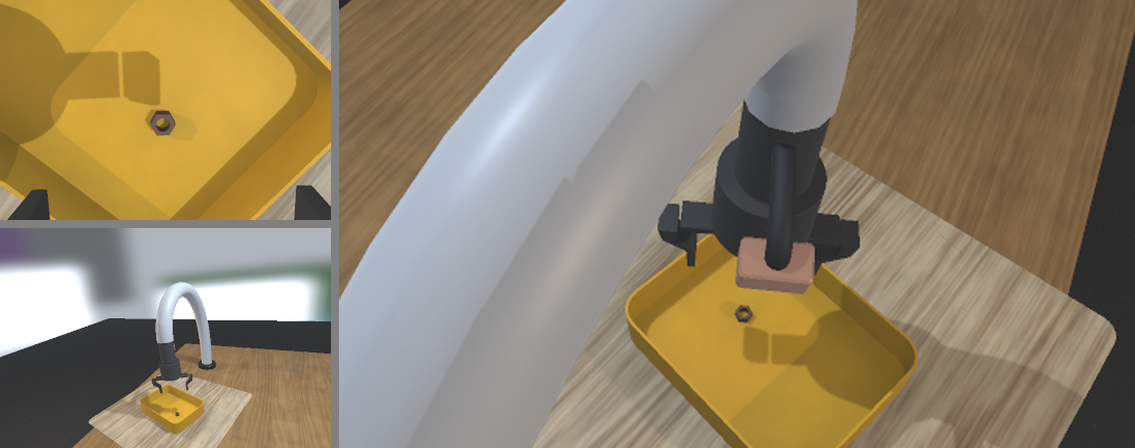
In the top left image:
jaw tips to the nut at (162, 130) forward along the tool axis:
9.2 cm
